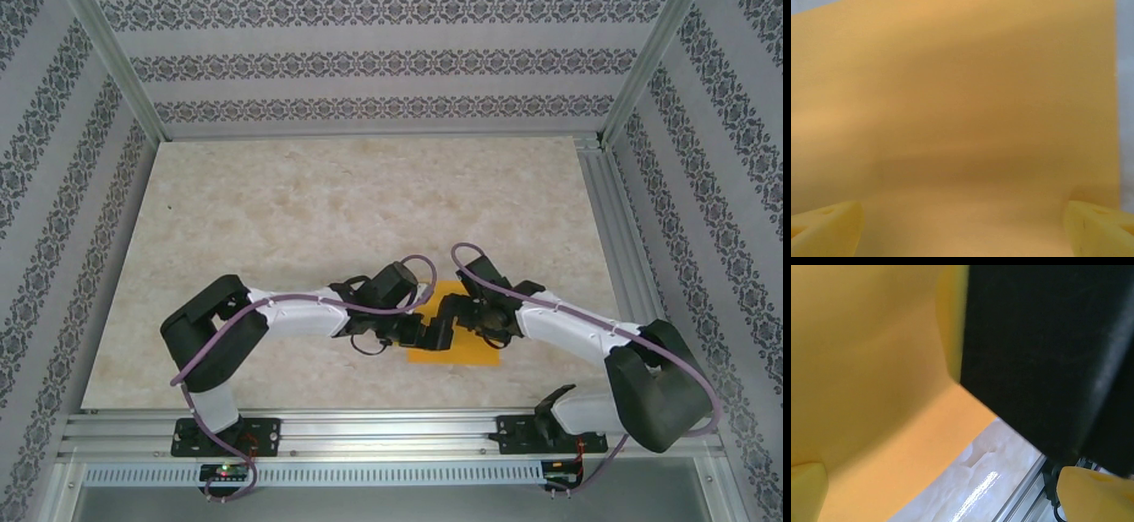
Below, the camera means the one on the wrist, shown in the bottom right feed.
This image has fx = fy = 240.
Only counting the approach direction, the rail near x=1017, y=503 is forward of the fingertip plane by eighty millimetres.
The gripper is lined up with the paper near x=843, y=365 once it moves forty millimetres left and forty millimetres up.
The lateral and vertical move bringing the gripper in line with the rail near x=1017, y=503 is sixty-nine millimetres right and one hundred seventeen millimetres down.
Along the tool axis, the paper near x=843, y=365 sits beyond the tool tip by nineteen millimetres.
